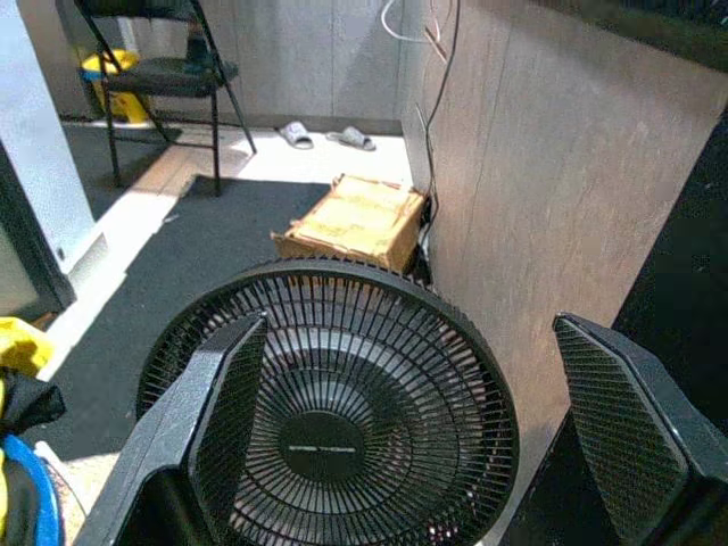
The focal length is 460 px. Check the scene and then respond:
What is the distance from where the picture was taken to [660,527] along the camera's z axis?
7.4 centimetres

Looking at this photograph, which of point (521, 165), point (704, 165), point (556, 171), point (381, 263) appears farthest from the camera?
point (381, 263)

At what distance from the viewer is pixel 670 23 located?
323 mm

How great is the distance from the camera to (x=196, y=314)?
1.227ft

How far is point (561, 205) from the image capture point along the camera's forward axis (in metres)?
0.496

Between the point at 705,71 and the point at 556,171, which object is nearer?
the point at 705,71

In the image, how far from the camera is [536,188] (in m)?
0.564

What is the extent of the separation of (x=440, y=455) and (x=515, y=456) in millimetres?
64

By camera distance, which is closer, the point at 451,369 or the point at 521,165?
the point at 451,369

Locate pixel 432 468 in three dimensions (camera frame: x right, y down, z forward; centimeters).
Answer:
(6.0, 17.8, 40.9)

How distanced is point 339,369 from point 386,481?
123mm

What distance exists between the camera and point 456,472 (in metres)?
0.408

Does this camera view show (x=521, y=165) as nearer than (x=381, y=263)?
Yes

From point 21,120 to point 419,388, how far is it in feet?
3.588

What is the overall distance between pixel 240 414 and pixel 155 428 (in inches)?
0.84

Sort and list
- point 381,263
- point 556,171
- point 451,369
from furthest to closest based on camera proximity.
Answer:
point 381,263
point 556,171
point 451,369

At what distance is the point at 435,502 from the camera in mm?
419

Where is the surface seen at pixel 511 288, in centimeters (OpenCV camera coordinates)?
(20.4, 2.8, 64.3)

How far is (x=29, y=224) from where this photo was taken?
3.404 feet

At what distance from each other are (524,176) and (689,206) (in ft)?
1.025

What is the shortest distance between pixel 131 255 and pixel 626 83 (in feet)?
4.453

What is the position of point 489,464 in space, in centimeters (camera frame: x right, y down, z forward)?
(10.7, 16.9, 39.4)

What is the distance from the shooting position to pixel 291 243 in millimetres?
1158
